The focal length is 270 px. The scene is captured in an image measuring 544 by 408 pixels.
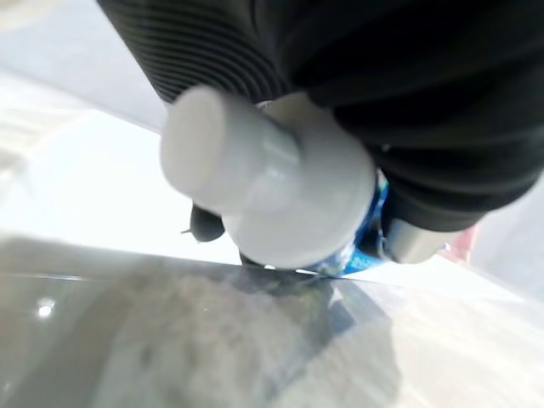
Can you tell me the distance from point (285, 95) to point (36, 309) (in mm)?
78

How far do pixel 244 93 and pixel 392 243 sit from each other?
74 mm

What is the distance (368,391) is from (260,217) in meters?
0.09

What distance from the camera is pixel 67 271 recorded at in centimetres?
7.7

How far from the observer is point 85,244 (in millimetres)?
90

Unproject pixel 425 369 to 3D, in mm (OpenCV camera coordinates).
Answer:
(73, 75, 132)

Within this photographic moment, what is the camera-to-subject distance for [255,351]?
81mm

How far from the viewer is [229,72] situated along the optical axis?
2.32 inches

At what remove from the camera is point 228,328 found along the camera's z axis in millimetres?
84

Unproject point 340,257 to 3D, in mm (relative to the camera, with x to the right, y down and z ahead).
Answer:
(18, 11, 78)

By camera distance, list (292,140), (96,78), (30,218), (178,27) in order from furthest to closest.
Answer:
(96,78) > (30,218) > (178,27) > (292,140)

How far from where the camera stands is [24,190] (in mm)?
108

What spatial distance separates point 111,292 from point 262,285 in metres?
0.05

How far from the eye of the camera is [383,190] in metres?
0.09

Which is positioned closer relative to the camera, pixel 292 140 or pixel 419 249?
pixel 292 140

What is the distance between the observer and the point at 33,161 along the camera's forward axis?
0.590ft

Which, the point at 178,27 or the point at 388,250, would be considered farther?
the point at 388,250

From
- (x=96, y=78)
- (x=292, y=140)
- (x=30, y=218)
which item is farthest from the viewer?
(x=96, y=78)

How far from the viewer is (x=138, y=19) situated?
0.227 ft

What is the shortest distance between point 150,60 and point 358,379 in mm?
118

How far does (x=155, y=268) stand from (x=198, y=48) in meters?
0.07

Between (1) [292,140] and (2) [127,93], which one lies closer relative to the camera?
(1) [292,140]

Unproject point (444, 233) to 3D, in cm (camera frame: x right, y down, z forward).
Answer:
(5.1, 0.4, 8.2)
